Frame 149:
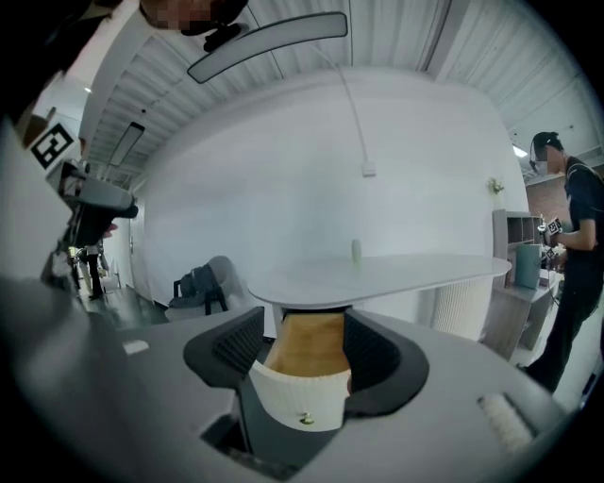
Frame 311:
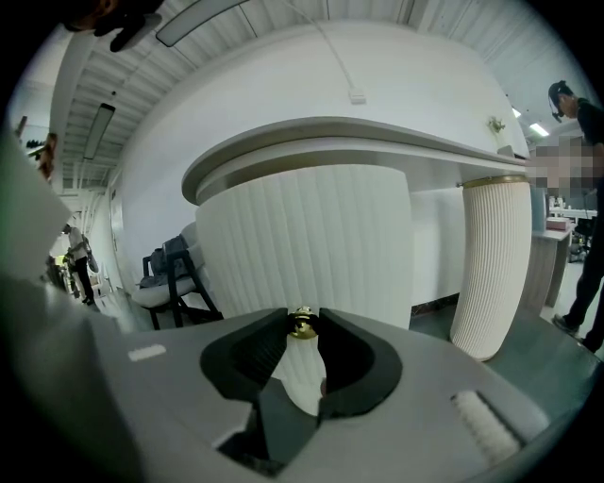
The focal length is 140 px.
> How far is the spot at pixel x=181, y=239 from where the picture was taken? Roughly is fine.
In camera coordinates, the spot at pixel x=181, y=239 has a depth of 33 inches.
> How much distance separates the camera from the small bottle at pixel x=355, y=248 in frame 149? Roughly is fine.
Looking through the camera, the small bottle at pixel x=355, y=248 in frame 149 is about 31 inches away.
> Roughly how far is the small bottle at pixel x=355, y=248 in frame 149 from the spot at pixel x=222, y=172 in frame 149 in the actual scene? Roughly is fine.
The distance of the small bottle at pixel x=355, y=248 in frame 149 from the spot at pixel x=222, y=172 in frame 149 is about 50 inches.
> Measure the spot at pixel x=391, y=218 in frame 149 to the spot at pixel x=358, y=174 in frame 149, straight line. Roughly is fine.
The estimated distance from the spot at pixel x=358, y=174 in frame 149 to the spot at pixel x=391, y=218 in frame 149 is 14 inches.
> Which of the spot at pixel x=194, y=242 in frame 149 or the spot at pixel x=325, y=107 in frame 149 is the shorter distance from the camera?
Between the spot at pixel x=194, y=242 in frame 149 and the spot at pixel x=325, y=107 in frame 149, the one closer to the camera is the spot at pixel x=325, y=107 in frame 149.
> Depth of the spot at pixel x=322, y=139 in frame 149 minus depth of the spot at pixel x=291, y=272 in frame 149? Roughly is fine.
Relative to the camera, the spot at pixel x=322, y=139 in frame 149 is deeper than the spot at pixel x=291, y=272 in frame 149 by 12 inches.
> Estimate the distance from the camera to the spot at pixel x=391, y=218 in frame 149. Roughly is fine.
The camera is separated from the spot at pixel x=391, y=218 in frame 149 by 32 inches.
